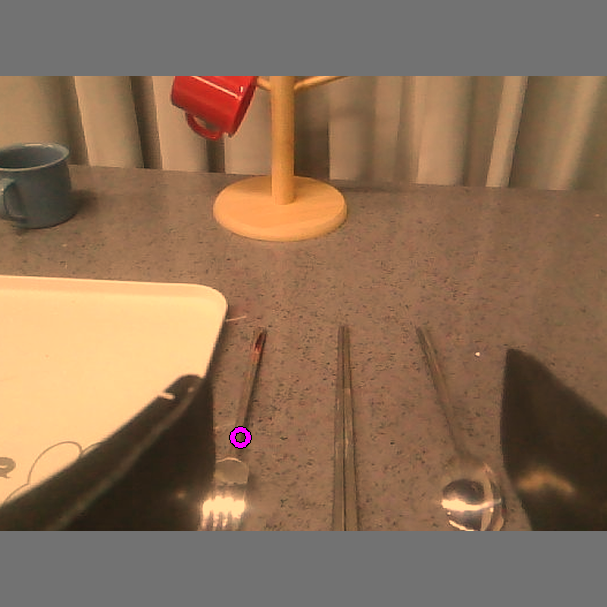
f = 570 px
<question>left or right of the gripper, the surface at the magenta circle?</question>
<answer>left</answer>
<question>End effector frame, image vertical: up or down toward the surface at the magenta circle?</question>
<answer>down</answer>
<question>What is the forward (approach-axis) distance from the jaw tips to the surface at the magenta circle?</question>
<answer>approx. 20.3 centimetres</answer>
